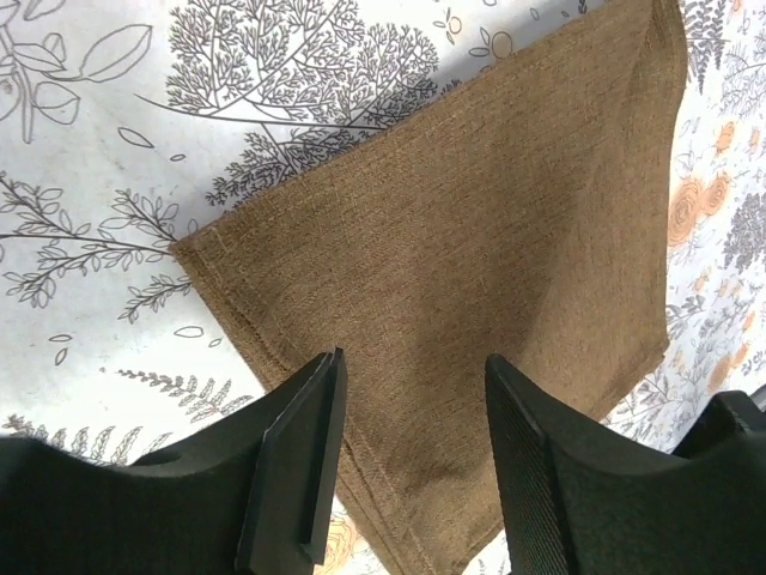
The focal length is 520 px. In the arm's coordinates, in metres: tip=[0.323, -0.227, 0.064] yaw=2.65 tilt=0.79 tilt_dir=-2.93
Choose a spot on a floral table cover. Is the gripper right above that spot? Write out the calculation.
Floral table cover: pixel (111, 116)
Going straight down, the gripper lands at: (335, 306)
Gap right in the picture ≈ -0.057 m
Gap up in the picture ≈ 0.066 m
Picture right, in the arm's axes = (cos(yaw), sin(yaw)) = (cos(2.65), sin(2.65)) = (-0.882, 0.472)
Picture up, in the arm's axes = (-sin(yaw), cos(yaw)) = (-0.472, -0.882)
Move = gap right × picture right + gap up × picture up = -0.057 × (-0.882, 0.472) + 0.066 × (-0.472, -0.882) = (0.019, -0.085) m
Goal = tip + move = (0.323, -0.227) + (0.019, -0.085) = (0.342, -0.312) m
Distance to move = √(0.019² + (-0.085)²) = 0.087 m
Lined up (within 0.02 m)? 0.087 ≥ 0.02, so no
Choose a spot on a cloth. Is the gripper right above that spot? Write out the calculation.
Cloth: pixel (467, 252)
Going straight down, the gripper lands at: (335, 306)
Gap right in the picture ≈ 0.060 m
Gap up in the picture ≈ 0.009 m
Picture right, in the arm's axes = (cos(yaw), sin(yaw)) = (cos(2.65), sin(2.65)) = (-0.882, 0.472)
Picture up, in the arm's axes = (-sin(yaw), cos(yaw)) = (-0.472, -0.882)
Move = gap right × picture right + gap up × picture up = 0.060 × (-0.882, 0.472) + 0.009 × (-0.472, -0.882) = (-0.057, 0.020) m
Goal = tip + move = (0.323, -0.227) + (-0.057, 0.020) = (0.266, -0.207) m
Distance to move = √((-0.057)² + 0.020²) = 0.060 m
Lined up (within 0.02 m)? 0.060 ≥ 0.02, so no
